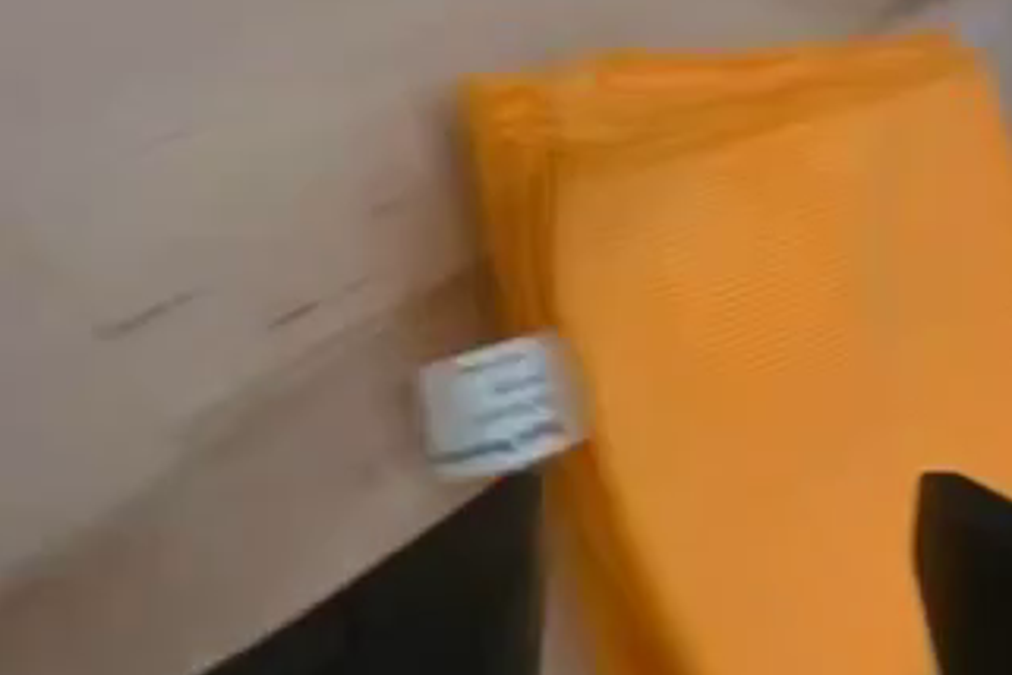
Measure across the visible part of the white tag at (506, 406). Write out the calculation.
Actual size ≈ 2.6 cm
Endpoints: (424, 423), (575, 393)
Size in pixels = √((575 − 424)² + (423 − 393)²) = 154 px
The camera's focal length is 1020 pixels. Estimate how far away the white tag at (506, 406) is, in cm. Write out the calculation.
Distance = focal length × actual size / size in pixels = 1020 × 2.6 / 154 = 17.2 cm
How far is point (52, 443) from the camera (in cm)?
13.6
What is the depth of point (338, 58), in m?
0.175
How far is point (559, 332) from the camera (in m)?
0.180
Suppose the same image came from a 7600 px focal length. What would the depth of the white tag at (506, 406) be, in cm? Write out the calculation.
Distance = focal length × actual size / size in pixels = 7600 × 2.6 / 154 = 128.3 cm
